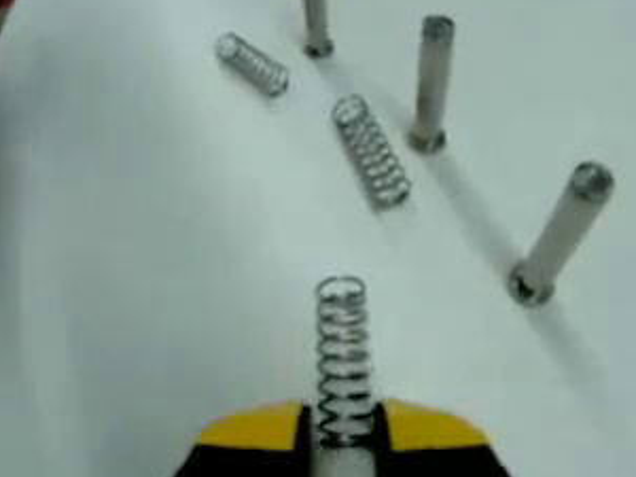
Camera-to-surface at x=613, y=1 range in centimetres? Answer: 24.9
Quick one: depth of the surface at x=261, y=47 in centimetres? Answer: 23.3
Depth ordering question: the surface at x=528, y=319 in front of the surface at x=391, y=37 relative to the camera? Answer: Yes.
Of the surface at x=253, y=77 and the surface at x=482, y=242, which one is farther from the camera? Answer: surface at x=253, y=77
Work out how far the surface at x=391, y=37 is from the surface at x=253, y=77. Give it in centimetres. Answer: 8.3
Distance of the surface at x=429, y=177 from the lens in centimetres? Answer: 17.1
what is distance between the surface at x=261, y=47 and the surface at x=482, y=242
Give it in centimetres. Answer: 16.3
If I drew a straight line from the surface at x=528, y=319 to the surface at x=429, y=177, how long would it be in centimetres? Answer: 6.8
